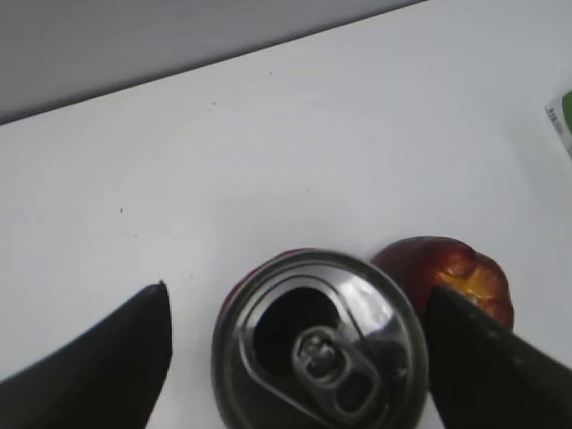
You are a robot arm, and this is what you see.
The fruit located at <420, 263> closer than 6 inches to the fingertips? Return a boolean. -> True
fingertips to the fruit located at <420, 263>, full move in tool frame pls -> Right: 2.3 inches, down: 1.1 inches and forward: 3.1 inches
